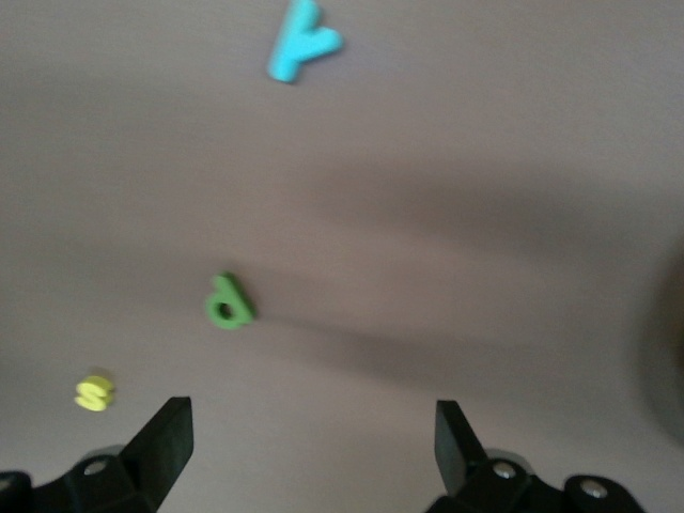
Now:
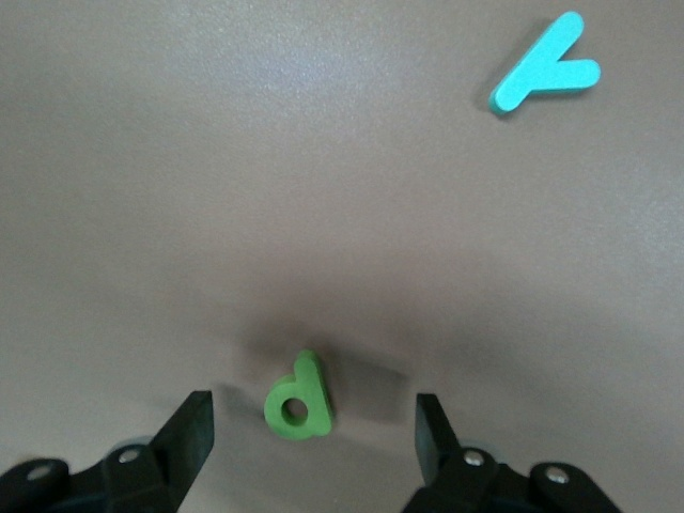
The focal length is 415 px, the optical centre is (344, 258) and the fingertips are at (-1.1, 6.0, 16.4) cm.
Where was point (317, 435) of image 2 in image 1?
[248, 324]
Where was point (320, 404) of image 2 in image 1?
[242, 306]
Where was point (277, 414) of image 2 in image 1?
[216, 315]
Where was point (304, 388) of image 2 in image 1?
[228, 296]
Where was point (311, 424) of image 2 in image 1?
[240, 318]
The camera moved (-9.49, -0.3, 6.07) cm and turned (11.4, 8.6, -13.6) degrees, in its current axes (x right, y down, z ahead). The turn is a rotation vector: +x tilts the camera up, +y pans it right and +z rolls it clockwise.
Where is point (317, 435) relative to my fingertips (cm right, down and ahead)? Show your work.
In image 1: (248, 324)
Lens distortion: small
With the camera's turn undone = (248, 324) rotated by (-11.4, -8.6, 13.6) degrees = (148, 382)
Shift in x = 148 - 317 = -169 px
Pixels from centre = 148 - 344 = -196 px
Depth = (focal length * move right - pixels from centre * move ahead) / shift = (415 * (-9.49) - (-196) * 6.07) / (-169) = (-3938.35 - (-1189.72)) / (-169) = -2748.63 / (-169) = 16.3 cm
Right of the camera = (x - centre x) * depth / focal length = (317 - 344) * 16.3 / 415 = -1.1 cm
Down from the camera = (y - centre y) * depth / focal length = (435 - 258) * 16.3 / 415 = 7.0 cm
Offset = (right, down, depth) - fingertips = (-1.1, 7.0, 16.3) - (-1.1, 6.0, 16.4) = (0.0, 1.0, -0.1) cm
Between the fingers? maybe
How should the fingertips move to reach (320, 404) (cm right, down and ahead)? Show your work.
In image 1: (242, 306)
Lens distortion: small
With the camera's turn undone = (242, 306) rotated by (-11.4, -8.6, 13.6) degrees = (148, 361)
Shift in x = 148 - 320 = -172 px
Pixels from centre = 148 - 344 = -196 px
Depth = (focal length * move right - pixels from centre * move ahead) / shift = (415 * (-9.49) - (-196) * 6.07) / (-172) = (-3938.35 - (-1189.72)) / (-172) = -2748.63 / (-172) = 16.0 cm
Right of the camera = (x - centre x) * depth / focal length = (320 - 344) * 16.0 / 415 = -0.9 cm
Down from the camera = (y - centre y) * depth / focal length = (404 - 258) * 16.0 / 415 = 5.6 cm
Offset = (right, down, depth) - fingertips = (-0.9, 5.6, 16.0) - (-1.1, 6.0, 16.4) = (0.2, -0.4, -0.4) cm
Between the fingers? yes
